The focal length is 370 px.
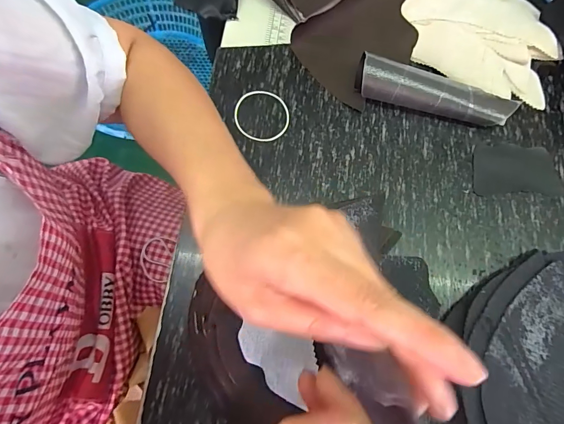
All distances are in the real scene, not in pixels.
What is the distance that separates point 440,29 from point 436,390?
0.381m

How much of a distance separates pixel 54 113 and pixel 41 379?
0.612 feet

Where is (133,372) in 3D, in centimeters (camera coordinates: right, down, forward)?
(-16.0, 17.3, 43.7)

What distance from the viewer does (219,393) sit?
0.971 feet

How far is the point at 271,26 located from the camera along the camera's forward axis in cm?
42.8

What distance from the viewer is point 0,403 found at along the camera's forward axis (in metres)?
0.257

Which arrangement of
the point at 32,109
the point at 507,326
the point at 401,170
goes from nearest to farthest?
the point at 32,109, the point at 507,326, the point at 401,170

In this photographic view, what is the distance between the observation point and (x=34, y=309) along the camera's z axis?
25.0 centimetres

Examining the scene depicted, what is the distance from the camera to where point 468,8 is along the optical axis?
383mm

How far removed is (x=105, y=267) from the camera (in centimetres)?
43.4

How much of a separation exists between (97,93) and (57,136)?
45 mm

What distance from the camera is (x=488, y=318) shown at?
0.307m

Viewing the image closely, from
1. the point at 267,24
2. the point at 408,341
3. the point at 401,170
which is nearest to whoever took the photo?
the point at 408,341

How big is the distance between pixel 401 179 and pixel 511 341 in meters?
0.168

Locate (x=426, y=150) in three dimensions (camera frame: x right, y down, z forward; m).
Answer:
(0.151, -0.064, 0.370)

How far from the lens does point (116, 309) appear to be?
0.431 metres

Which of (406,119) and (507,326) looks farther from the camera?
(406,119)

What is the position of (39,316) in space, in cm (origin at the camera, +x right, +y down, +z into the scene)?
(-15.3, 6.5, 25.8)

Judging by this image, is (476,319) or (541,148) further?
(541,148)

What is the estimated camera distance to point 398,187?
360 millimetres

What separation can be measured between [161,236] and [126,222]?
50mm

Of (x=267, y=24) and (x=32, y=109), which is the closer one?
(x=32, y=109)

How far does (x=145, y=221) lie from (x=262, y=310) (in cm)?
33.7
